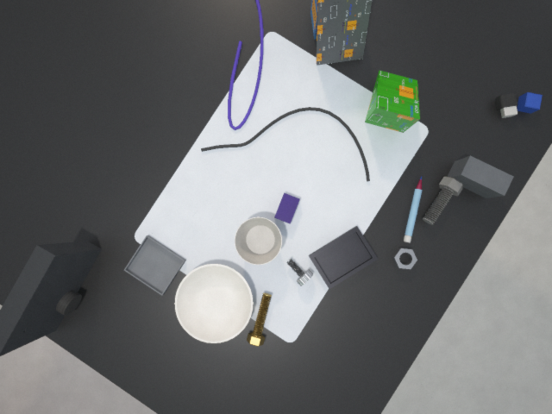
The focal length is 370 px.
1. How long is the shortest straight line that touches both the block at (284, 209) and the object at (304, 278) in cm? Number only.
5.6
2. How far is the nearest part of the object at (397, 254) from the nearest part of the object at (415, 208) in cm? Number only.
1.0
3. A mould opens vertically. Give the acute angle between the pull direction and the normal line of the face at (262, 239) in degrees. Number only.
0
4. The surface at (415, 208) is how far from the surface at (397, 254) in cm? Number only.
8.3
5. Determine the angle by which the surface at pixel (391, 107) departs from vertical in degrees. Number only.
52
